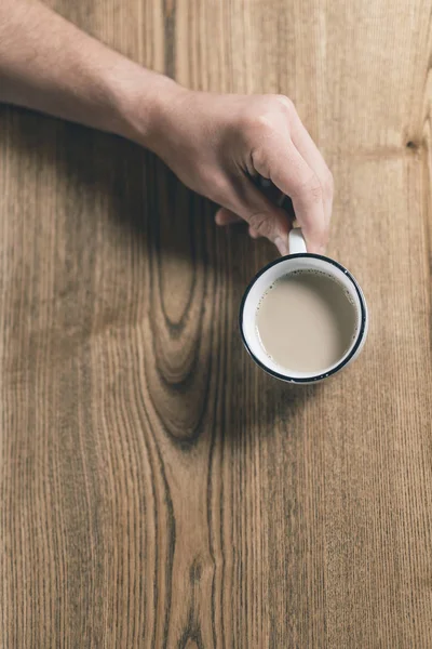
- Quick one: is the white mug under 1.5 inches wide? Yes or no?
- no
